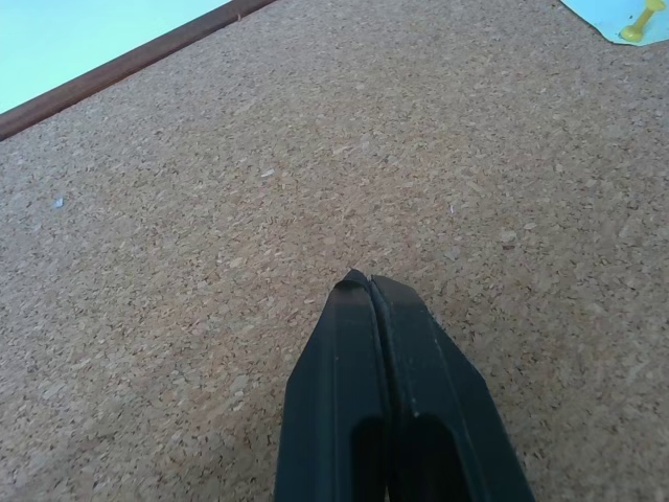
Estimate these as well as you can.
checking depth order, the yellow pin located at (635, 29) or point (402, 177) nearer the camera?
Point (402, 177)

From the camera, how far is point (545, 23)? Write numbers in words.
Sixteen centimetres

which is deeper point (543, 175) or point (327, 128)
Point (327, 128)

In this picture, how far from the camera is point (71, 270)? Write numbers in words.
Thirteen centimetres

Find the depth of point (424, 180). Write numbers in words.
Twelve centimetres

